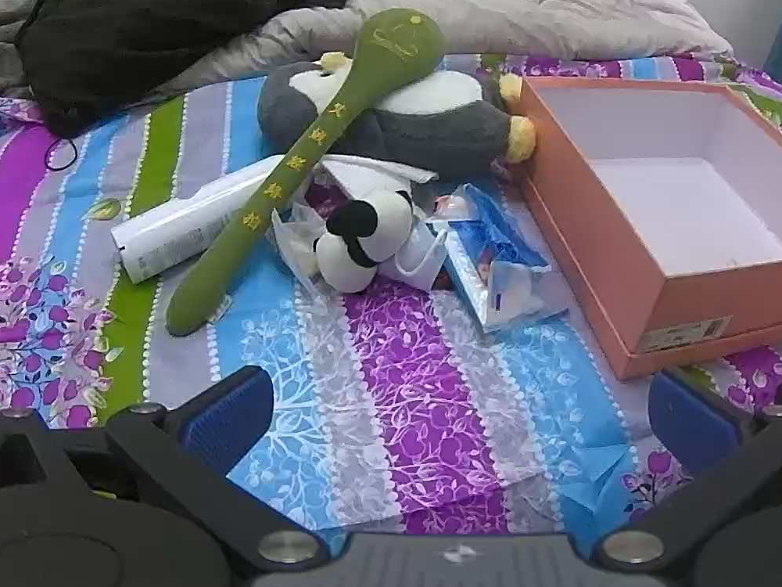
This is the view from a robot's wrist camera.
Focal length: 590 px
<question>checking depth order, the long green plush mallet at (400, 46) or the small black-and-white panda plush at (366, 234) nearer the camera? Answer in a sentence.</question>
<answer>Of the long green plush mallet at (400, 46) and the small black-and-white panda plush at (366, 234), nearest the camera position is the small black-and-white panda plush.</answer>
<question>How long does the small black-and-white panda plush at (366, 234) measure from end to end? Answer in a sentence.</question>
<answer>Taking its longest dimension, the small black-and-white panda plush at (366, 234) measures about 10.2 centimeters.</answer>
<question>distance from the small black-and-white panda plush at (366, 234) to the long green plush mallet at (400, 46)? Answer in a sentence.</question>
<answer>Between the small black-and-white panda plush at (366, 234) and the long green plush mallet at (400, 46), the distance is 26.0 centimeters.</answer>
